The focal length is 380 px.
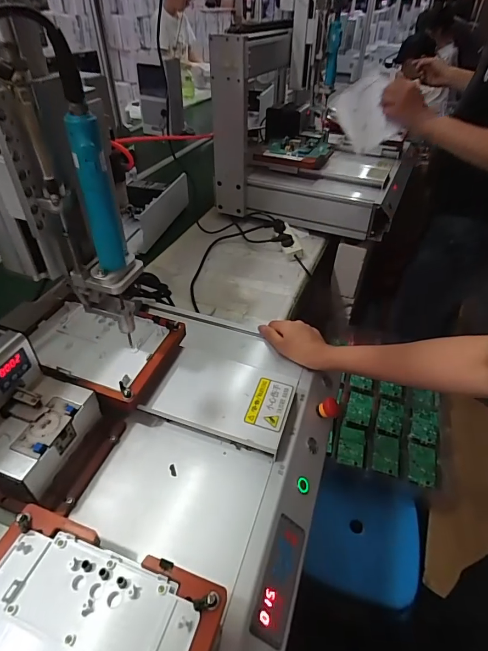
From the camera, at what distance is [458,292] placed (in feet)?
4.826

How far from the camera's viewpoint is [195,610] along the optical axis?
34.1 centimetres

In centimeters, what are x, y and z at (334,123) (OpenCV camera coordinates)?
(32.9, -74.0, 136.3)

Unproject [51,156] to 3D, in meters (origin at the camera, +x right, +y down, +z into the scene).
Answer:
(-0.194, -0.171, 0.382)

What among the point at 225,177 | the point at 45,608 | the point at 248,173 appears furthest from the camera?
the point at 248,173

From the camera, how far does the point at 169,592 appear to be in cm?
35.2

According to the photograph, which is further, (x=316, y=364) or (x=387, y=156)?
(x=387, y=156)

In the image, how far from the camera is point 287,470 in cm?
50.6

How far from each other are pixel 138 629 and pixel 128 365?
301 mm

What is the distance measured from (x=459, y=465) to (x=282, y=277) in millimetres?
672

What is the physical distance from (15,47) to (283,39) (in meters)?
1.013

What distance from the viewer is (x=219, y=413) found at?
0.528m

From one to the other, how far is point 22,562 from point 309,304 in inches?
43.79

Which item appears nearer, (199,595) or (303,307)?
(199,595)

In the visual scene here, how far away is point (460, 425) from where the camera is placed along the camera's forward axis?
114.9cm

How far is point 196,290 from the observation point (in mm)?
1013

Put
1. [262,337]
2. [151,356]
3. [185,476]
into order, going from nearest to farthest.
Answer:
[185,476], [151,356], [262,337]

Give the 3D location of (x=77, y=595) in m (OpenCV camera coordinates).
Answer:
(-0.146, 0.236, 0.350)

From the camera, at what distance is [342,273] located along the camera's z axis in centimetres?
126.5

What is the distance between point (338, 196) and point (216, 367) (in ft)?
2.467

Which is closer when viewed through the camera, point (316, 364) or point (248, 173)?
point (316, 364)

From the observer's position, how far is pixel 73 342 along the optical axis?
57.9 cm

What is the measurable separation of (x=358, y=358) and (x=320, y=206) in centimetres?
69.9
